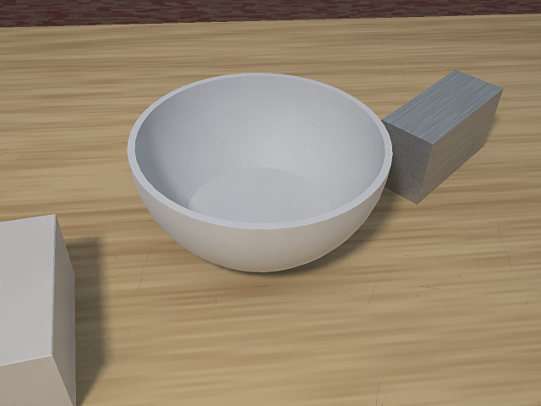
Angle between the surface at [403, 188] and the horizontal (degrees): 90°
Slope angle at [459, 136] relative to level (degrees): 90°
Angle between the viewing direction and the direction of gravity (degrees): 48°
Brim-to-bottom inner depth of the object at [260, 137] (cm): 5.2 cm
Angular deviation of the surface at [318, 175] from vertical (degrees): 41°
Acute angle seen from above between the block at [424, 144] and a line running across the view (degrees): 47°
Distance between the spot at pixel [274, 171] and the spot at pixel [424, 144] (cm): 9.2 cm
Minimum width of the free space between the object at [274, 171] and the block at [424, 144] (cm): 1.3 cm
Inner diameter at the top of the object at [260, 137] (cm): 12.6 cm
